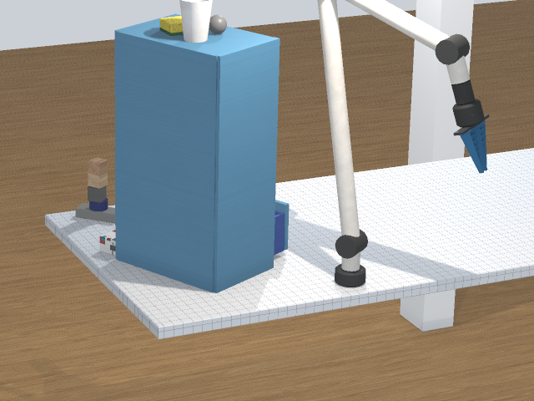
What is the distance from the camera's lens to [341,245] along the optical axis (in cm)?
420.2

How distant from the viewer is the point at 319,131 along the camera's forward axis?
25.837 ft

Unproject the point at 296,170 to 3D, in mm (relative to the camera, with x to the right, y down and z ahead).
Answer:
(117, -117, 7397)

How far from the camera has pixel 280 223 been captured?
434.9cm

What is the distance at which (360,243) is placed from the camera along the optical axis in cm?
420.1

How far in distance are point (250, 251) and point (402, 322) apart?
6.152 feet

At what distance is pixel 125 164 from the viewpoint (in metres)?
4.25

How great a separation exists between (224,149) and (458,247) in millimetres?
713

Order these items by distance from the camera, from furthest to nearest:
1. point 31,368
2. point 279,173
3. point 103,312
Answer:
1. point 279,173
2. point 103,312
3. point 31,368

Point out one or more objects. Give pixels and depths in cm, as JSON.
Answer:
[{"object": "ball", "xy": [218, 24], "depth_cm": 413.4}]

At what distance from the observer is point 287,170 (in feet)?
24.26

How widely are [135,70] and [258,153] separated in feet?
1.08

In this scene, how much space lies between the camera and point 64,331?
5.90 m

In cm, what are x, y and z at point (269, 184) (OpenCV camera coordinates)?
(0.7, -3.7, 423.6)

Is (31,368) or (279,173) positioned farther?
(279,173)

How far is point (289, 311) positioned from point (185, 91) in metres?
0.53

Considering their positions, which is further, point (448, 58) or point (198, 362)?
point (198, 362)

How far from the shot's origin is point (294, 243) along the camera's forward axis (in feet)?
14.67
